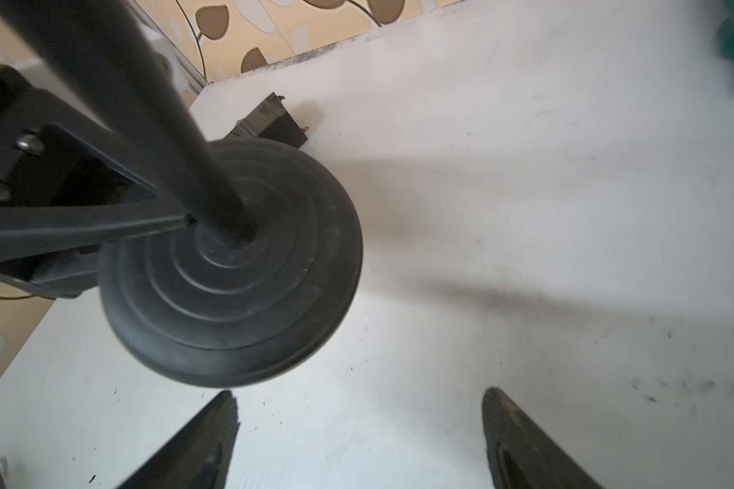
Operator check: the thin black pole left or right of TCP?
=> Left.
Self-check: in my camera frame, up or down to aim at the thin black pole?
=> Up.
